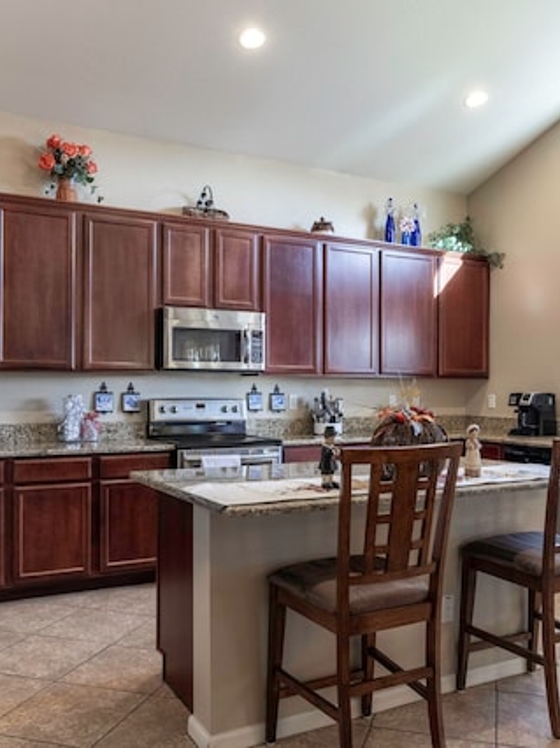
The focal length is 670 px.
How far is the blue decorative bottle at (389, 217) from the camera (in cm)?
573.4
